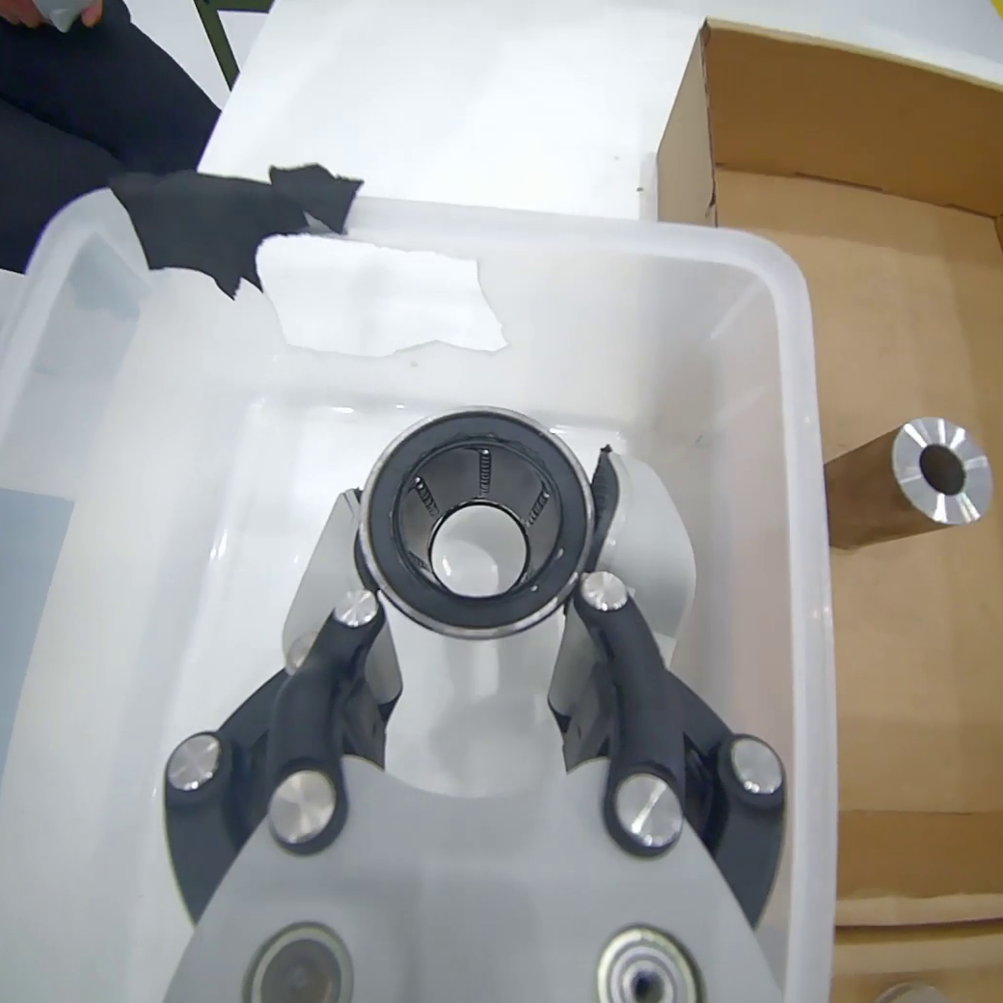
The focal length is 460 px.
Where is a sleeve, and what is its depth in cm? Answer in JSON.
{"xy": [859, 501], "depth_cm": 16.0}
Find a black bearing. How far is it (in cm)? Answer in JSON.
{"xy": [571, 526], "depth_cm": 10.3}
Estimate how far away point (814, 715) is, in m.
0.086
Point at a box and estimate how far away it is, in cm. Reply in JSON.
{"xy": [954, 628], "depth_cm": 17.7}
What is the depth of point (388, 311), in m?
0.146
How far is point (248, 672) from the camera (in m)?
0.174
